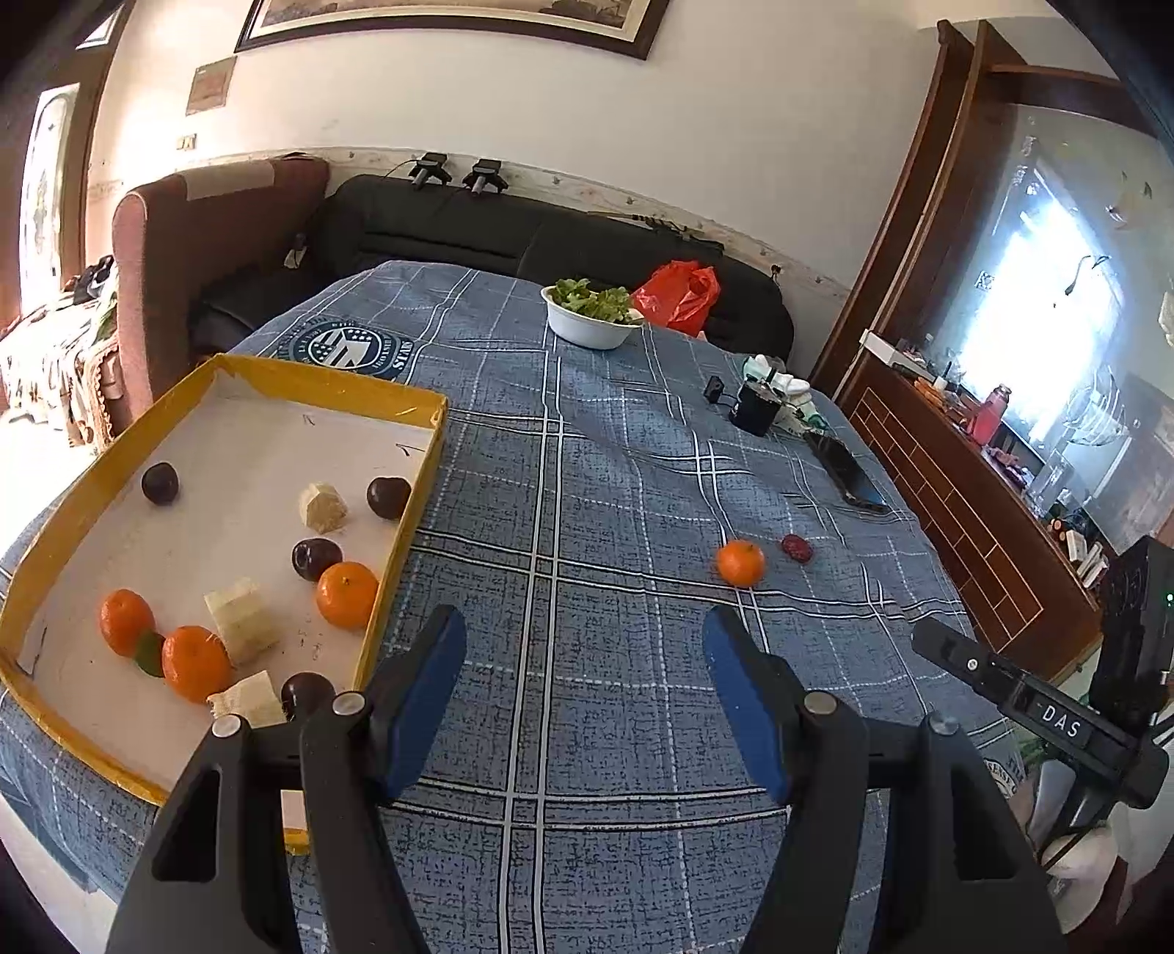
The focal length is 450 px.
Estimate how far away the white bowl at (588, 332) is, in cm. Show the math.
Physical span: about 11.5 cm
Edges: (547, 309), (627, 336)
Apparent span = sqrt((627 - 547)^2 + (336 - 309)^2) = 84 px
Distance = focal length * physical span / apparent span = 450 * 11.5 / 84 = 61.6 cm
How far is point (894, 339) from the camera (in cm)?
127.0
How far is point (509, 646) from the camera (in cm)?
23.9
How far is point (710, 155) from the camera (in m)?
1.358
